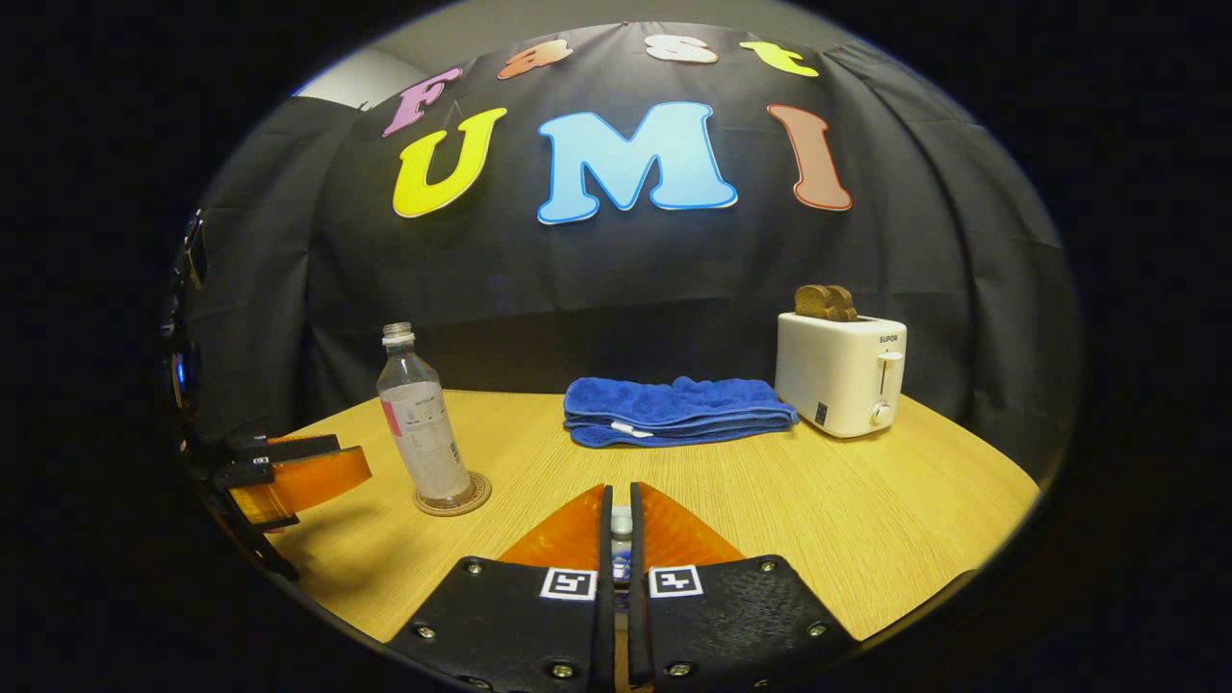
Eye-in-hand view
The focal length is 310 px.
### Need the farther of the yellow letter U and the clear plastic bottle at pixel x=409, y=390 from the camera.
The yellow letter U

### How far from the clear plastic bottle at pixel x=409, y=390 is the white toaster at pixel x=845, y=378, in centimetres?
46.1 cm

